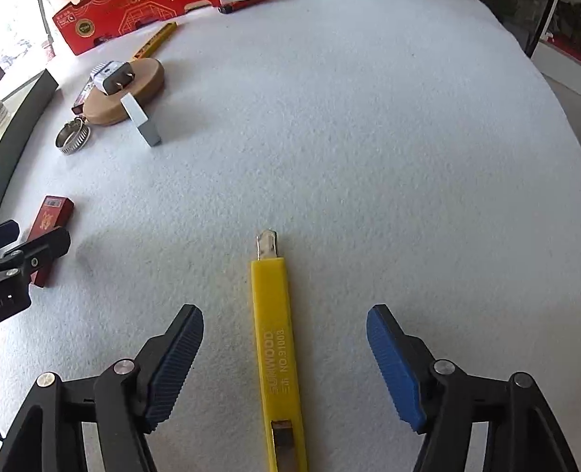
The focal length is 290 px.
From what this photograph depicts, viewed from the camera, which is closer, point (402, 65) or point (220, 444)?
point (220, 444)

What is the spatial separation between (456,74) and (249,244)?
0.743ft

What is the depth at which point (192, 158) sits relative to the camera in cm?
17.5

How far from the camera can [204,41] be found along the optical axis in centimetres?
24.1

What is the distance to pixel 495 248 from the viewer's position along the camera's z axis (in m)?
0.14

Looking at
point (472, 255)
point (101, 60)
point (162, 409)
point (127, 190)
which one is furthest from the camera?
point (101, 60)

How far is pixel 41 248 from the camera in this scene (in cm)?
12.5

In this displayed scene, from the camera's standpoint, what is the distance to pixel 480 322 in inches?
4.81

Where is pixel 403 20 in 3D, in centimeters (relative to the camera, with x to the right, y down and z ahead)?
(12.6, -23.8, 23.8)

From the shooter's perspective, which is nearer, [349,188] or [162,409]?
[162,409]

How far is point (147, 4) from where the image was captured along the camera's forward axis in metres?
0.26

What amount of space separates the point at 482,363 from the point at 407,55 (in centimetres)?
24.4

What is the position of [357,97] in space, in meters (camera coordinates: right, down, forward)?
(0.048, -0.098, 0.186)

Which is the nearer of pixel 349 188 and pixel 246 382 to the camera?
pixel 246 382

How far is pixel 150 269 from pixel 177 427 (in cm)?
8.7

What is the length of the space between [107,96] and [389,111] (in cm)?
23.1

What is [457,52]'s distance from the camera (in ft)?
0.69

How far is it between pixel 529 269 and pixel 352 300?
0.11m

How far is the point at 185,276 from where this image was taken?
145 mm

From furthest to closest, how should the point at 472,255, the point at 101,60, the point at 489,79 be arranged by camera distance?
the point at 101,60
the point at 489,79
the point at 472,255

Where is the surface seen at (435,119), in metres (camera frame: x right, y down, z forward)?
(0.102, -0.082, 0.175)

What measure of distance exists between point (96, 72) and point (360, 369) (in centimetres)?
30.4

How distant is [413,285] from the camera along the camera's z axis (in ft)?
0.44
